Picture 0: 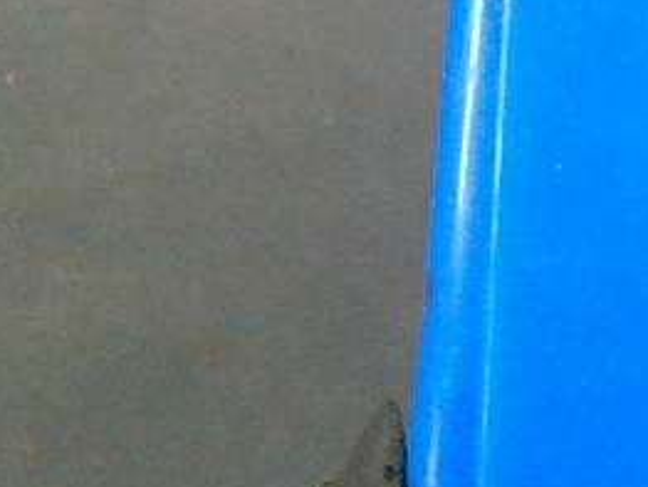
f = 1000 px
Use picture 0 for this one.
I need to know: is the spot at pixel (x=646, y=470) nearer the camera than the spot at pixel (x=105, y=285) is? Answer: Yes.
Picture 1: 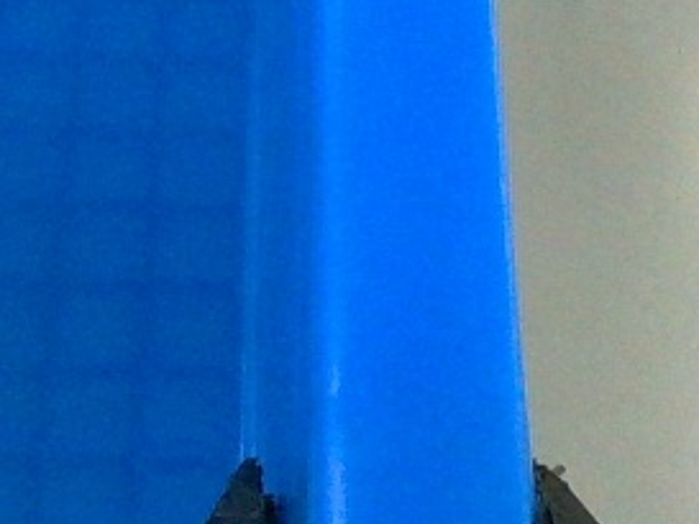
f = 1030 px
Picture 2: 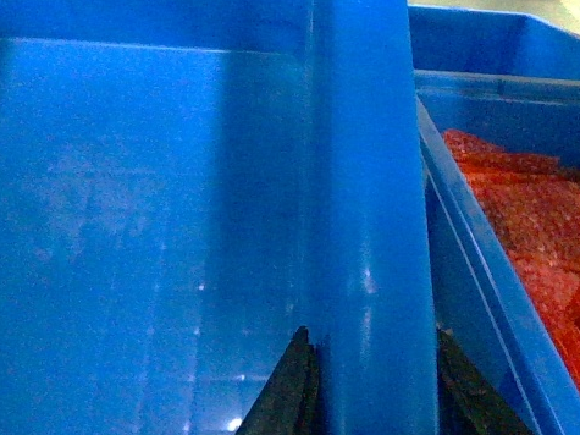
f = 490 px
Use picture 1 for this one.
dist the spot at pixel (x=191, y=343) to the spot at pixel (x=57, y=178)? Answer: I'd say 0.053 meters.
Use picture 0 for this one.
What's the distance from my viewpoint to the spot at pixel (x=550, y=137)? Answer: Its depth is about 0.069 meters.
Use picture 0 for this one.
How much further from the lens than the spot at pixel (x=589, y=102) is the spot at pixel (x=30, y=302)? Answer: About 0.387 meters further away.
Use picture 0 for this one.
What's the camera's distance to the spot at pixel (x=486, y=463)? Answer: Maybe 0.065 meters.
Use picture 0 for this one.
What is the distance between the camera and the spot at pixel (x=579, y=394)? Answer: Approximately 0.065 meters.
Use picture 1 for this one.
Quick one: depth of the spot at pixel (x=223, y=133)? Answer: It's roughly 0.255 meters from the lens.
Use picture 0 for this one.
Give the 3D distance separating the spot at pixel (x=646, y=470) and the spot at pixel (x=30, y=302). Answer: 0.421 meters or so.
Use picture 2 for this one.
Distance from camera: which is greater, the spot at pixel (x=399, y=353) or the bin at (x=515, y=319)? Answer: It would be the bin at (x=515, y=319).
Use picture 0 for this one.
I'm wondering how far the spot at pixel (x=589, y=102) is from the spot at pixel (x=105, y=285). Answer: That's roughly 0.405 meters.
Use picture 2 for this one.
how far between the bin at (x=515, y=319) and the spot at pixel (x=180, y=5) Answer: That's roughly 0.233 meters.
